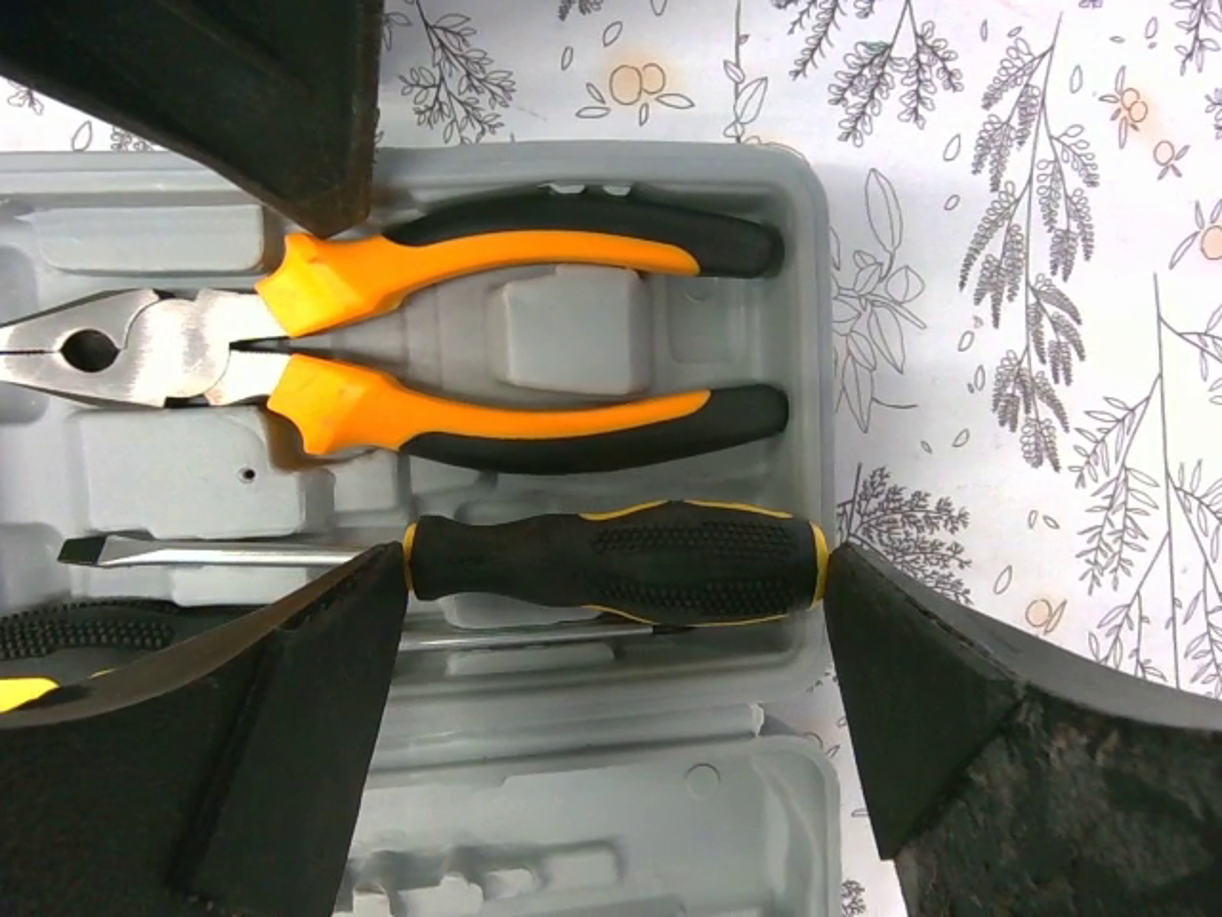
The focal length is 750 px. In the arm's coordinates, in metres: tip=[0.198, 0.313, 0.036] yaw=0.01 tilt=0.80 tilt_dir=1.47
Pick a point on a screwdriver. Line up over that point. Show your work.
Screwdriver: pixel (669, 562)
Going straight down, the gripper lands at: (614, 560)
Gap right in the picture ≈ 0.010 m
Gap up in the picture ≈ 0.001 m
Picture right, in the arm's axes = (cos(yaw), sin(yaw)) = (cos(0.01), sin(0.01)) = (1.000, 0.010)
Picture up, in the arm's axes = (-sin(yaw), cos(yaw)) = (-0.010, 1.000)
Move = gap right × picture right + gap up × picture up = 0.010 × (1.000, 0.010) + 0.001 × (-0.010, 1.000) = (0.010, 0.001) m
New position = tip + move = (0.198, 0.313) + (0.010, 0.001) = (0.208, 0.314) m
Distance to move = √(0.010² + 0.001²) = 0.010 m
Lined up before the move (within 0.02 m)? 0.010 < 0.02, so yes
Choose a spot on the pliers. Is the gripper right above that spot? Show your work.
Pliers: pixel (146, 348)
Going straight down, the gripper lands at: (614, 560)
Gap right in the picture ≈ -0.094 m
Gap up in the picture ≈ 0.043 m
Picture right, in the arm's axes = (cos(yaw), sin(yaw)) = (cos(0.01), sin(0.01)) = (1.000, 0.010)
Picture up, in the arm's axes = (-sin(yaw), cos(yaw)) = (-0.010, 1.000)
Move = gap right × picture right + gap up × picture up = -0.094 × (1.000, 0.010) + 0.043 × (-0.010, 1.000) = (-0.094, 0.042) m
New position = tip + move = (0.198, 0.313) + (-0.094, 0.042) = (0.104, 0.355) m
Distance to move = √((-0.094)² + 0.042²) = 0.103 m
Lined up (within 0.02 m)? 0.103 ≥ 0.02, so no
